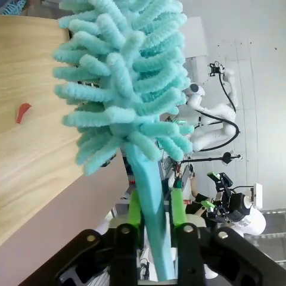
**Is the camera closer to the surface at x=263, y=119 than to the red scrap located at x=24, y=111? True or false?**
false

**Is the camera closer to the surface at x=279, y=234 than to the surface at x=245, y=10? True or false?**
false

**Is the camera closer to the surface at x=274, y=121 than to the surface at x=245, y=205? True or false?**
false

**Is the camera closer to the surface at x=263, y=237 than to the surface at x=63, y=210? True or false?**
false

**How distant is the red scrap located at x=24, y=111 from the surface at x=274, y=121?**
3.63 metres

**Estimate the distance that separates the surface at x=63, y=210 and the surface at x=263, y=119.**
3.33 metres

